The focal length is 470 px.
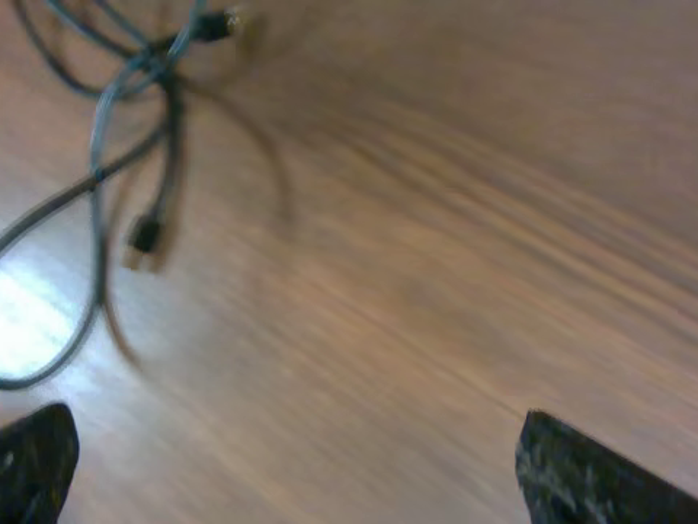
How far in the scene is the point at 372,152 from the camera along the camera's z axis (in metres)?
0.26

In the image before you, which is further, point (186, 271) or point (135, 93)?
point (135, 93)

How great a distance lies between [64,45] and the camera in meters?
0.31

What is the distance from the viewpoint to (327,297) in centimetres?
24.9

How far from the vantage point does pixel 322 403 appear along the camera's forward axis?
240 mm

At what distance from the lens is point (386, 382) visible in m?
0.24

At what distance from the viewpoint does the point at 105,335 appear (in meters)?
0.27

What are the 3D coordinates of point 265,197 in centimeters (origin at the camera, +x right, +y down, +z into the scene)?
(-4.8, -3.7, 26.4)

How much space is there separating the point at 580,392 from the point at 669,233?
0.272 feet

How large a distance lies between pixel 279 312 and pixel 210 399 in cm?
6.1

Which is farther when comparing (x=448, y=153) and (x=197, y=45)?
(x=197, y=45)

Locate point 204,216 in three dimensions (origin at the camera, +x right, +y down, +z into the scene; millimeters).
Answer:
(-85, -27, 269)

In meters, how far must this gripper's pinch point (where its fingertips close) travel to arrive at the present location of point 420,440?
0.15

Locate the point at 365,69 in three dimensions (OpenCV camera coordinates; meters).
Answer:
(0.009, -0.109, 0.268)

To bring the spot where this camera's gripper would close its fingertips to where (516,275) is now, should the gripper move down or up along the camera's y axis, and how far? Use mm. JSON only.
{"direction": "up", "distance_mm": 28}

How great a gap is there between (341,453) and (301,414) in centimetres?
2.7

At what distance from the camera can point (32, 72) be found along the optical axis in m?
0.31

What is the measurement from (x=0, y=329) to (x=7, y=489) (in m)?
0.27

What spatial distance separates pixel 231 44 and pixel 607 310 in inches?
9.98

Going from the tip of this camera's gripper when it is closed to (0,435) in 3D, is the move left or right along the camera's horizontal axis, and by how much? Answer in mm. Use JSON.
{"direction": "left", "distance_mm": 46}

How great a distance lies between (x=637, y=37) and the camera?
0.811 feet

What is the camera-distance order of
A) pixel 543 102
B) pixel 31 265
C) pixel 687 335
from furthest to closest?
pixel 31 265
pixel 543 102
pixel 687 335

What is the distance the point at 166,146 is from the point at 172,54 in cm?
6.1

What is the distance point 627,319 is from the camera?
8.88 inches

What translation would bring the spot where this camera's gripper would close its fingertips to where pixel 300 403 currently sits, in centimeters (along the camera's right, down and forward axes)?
(-1.6, 3.8, 14.7)

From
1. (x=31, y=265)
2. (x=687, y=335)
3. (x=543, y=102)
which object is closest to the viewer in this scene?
(x=687, y=335)

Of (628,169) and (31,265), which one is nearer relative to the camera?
(628,169)
